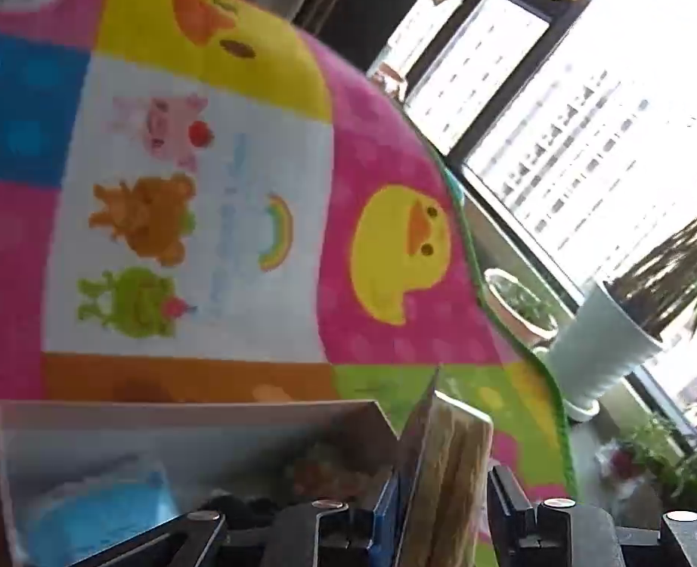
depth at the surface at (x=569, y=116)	2.4 m
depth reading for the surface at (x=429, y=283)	0.5 m
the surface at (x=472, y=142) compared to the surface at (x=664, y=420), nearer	the surface at (x=664, y=420)
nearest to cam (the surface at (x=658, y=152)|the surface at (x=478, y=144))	the surface at (x=658, y=152)
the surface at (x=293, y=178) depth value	0.4 m
